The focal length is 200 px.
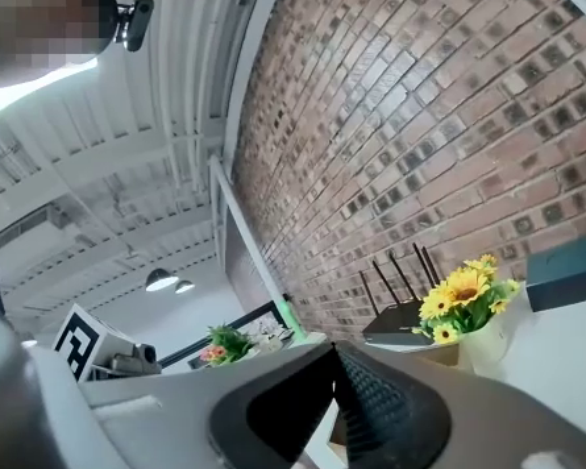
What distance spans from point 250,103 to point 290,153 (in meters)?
0.569

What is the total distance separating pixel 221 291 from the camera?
176.37 inches

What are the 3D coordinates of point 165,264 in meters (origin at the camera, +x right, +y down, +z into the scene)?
(-2.754, 0.585, 4.073)

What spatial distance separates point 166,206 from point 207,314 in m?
2.482

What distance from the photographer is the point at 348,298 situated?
1.026 m

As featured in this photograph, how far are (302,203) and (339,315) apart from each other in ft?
2.393

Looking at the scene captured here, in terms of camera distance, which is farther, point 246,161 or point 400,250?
point 246,161

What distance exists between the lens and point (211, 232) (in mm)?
4217

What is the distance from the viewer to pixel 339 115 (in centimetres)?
68.7

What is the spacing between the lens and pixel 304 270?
1366 millimetres

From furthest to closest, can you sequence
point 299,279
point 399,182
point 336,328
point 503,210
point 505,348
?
1. point 299,279
2. point 336,328
3. point 399,182
4. point 503,210
5. point 505,348

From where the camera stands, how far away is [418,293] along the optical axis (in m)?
0.617

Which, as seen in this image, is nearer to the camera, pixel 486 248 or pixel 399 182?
pixel 486 248

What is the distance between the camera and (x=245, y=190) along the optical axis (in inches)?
73.70

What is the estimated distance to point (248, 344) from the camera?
0.867 meters

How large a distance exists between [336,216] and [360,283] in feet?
1.130

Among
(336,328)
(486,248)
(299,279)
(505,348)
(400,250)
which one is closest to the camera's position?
(505,348)

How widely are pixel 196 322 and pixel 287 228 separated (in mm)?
3925

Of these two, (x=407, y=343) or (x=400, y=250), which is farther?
(x=400, y=250)

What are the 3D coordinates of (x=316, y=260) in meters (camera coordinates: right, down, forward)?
(0.139, 0.154, 1.181)

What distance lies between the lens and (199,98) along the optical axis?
4.460ft

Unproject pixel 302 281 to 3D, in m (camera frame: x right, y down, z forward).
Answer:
(0.063, 0.351, 1.478)

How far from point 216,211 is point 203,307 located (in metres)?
2.426
